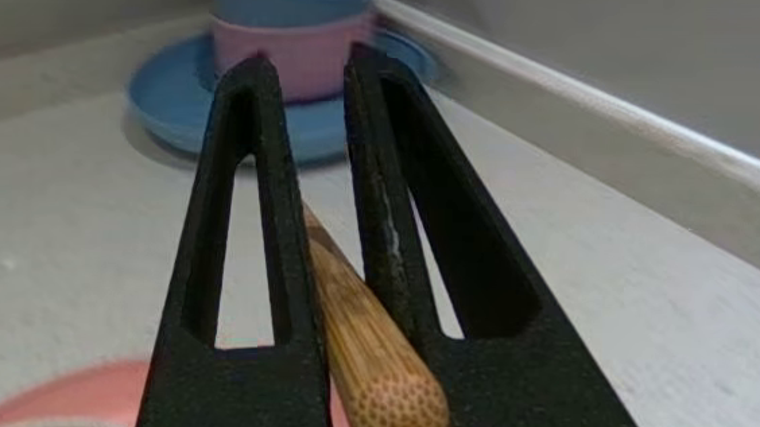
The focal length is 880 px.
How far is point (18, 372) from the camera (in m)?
0.363
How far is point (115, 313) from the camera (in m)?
0.392
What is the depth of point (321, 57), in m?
0.510
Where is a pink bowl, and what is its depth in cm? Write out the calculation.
Position in the image: (307, 49)
Endpoints: (293, 27), (297, 100)
Apparent span = sqrt((297 - 293)**2 + (100 - 27)**2) = 73 px
Real span ~ 4.3 cm
Depth = focal length * real span / apparent span = 880 * 4.3 / 73 = 51.8 cm
